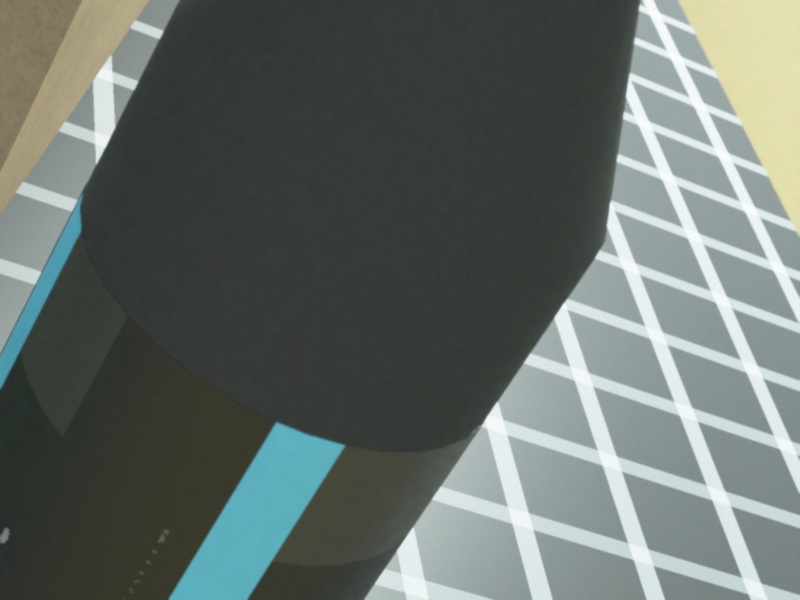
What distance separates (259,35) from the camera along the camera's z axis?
286 millimetres

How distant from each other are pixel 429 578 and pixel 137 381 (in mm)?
256

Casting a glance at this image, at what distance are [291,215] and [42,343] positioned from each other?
0.189 feet

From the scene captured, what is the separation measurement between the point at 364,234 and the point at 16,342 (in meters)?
0.08

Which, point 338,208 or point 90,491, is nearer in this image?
point 338,208

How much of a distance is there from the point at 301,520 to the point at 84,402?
3.8cm

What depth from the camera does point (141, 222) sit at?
29.9cm

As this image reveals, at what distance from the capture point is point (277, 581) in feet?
1.05

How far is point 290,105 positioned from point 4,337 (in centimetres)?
27.4

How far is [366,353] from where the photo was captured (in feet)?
0.96

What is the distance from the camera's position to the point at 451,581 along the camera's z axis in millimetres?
550

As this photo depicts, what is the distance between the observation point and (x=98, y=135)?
64.3 cm

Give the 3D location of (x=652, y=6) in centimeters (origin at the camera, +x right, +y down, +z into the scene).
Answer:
(12.5, -14.5, 99.7)

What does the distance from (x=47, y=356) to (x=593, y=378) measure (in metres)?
0.38

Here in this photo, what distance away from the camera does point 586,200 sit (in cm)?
29.8

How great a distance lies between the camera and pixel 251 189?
0.933 ft

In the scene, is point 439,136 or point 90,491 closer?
point 439,136

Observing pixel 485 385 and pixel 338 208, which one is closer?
pixel 338 208

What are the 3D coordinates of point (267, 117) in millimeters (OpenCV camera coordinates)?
(-19, -26, 283)

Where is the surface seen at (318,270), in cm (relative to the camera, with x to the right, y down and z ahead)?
(-1.2, -0.4, 28.6)

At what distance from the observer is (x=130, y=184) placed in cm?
30.1
